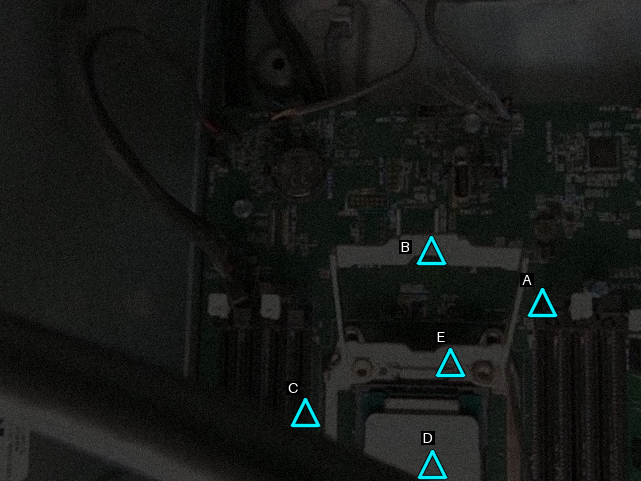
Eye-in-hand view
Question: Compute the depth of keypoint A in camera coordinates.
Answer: 20.9 centimeters.

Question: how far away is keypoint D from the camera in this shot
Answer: 20.3 centimeters.

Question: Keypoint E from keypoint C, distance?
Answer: 6.1 centimeters.

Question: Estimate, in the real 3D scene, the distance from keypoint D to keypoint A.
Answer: 7.5 centimeters.

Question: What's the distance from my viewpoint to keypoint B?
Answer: 16.8 centimeters.

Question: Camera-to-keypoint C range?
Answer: 22.0 centimeters.

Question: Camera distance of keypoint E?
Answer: 20.7 centimeters.

